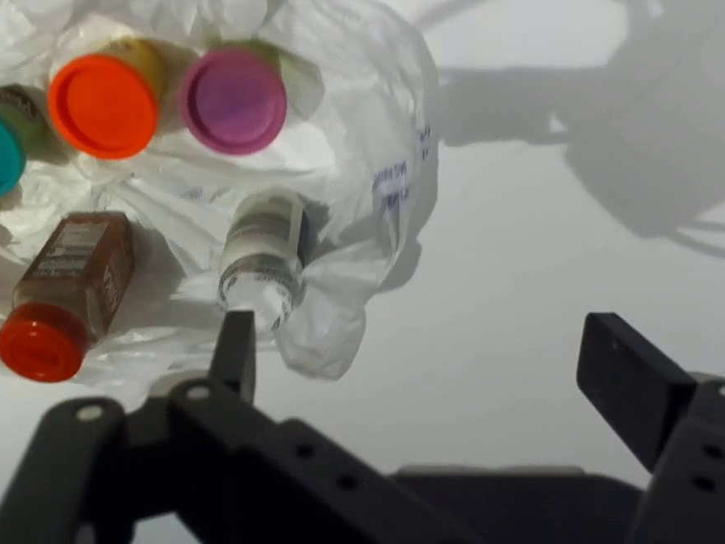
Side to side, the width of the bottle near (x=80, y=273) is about 5.3 centimeters.
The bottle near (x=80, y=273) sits 33.2 centimeters from the camera.
